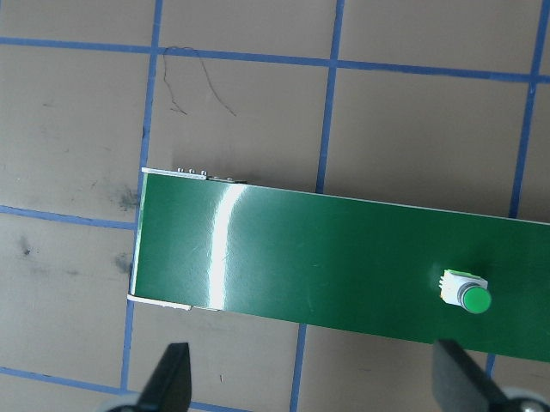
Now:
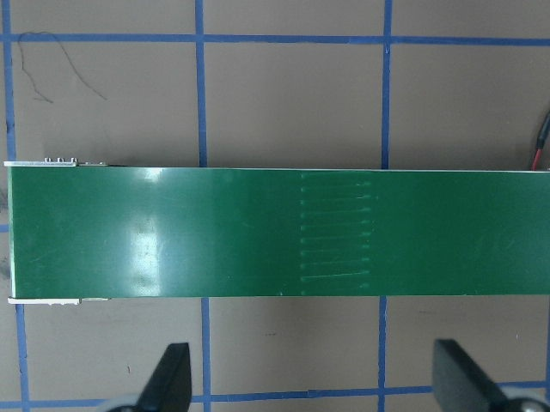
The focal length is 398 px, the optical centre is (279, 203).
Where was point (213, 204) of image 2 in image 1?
[331, 233]
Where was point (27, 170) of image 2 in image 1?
[161, 178]
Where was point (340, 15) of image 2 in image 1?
[484, 50]
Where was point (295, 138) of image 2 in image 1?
[418, 173]
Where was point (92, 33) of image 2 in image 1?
[231, 51]
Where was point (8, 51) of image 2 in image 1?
[153, 63]
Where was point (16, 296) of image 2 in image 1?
[135, 294]
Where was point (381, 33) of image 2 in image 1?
[527, 72]
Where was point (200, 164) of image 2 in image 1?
[317, 188]
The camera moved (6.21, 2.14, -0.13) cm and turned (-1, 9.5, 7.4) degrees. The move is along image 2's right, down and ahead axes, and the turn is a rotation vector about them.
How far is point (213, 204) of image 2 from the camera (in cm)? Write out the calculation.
Match in image 1: (331, 233)
Lens distortion: small
With the camera's turn undone = (331, 233) rotated by (1, -9.5, -7.4) degrees = (268, 223)
Parallax in x = 268 - 213 = 55 px
Pixels from centre = 268 - 279 = -11 px
Depth = (focal length * move right - pixels from centre * move ahead) / parallax = (398 * 6.21 - (-11) * (-0.13)) / 55 = (2471.58 - 1.43) / 55 = 2470.15 / 55 = 44.9 cm
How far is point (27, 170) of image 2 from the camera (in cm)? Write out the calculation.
Match in image 1: (161, 178)
Lens distortion: small
With the camera's turn undone = (161, 178) rotated by (1, -9.5, -7.4) degrees = (82, 190)
Parallax in x = 82 - 27 = 55 px
Pixels from centre = 82 - 279 = -197 px
Depth = (focal length * move right - pixels from centre * move ahead) / parallax = (398 * 6.21 - (-197) * (-0.13)) / 55 = (2471.58 - 25.61) / 55 = 2445.97 / 55 = 44.5 cm
